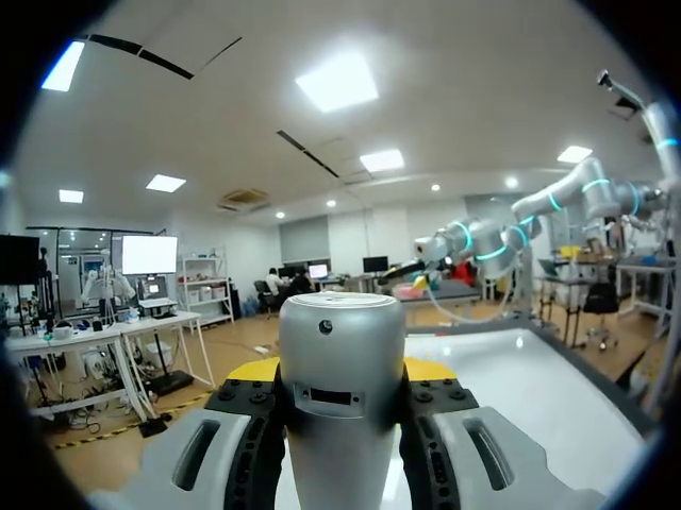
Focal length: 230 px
- I want to know how far point (314, 174) is from the camera. I need it in feet.
- 11.7 feet
- Depth reading at point (265, 183), in feet?
- 11.7 feet
- Which has more distance from the camera: point (226, 361) or point (312, 234)?
- point (312, 234)
- please estimate depth for point (429, 140)
I need it in feet.
- 8.6 feet
- Point (195, 185) — depth, in feet?
- 9.9 feet
- Check whether the distance from the camera to point (331, 447) exceeds 0.09 feet. Write 1 for yes and 0 for no.
- 1
- Estimate the true distance between point (312, 234) and point (314, 174). I need it in feet.
- 7.3 feet
